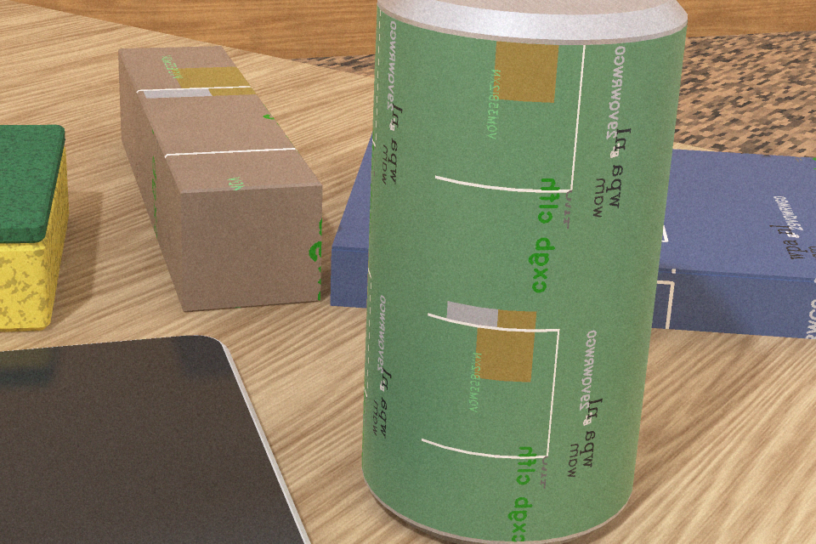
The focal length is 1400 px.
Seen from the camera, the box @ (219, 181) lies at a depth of 42.4 cm.
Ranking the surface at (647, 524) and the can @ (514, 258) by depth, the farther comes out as the surface at (647, 524).
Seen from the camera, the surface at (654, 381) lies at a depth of 40.0 cm.
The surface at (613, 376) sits 30.5 cm from the camera.
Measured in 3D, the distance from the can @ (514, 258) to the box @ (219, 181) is 16.1 cm.
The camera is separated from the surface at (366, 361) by 32.6 cm.
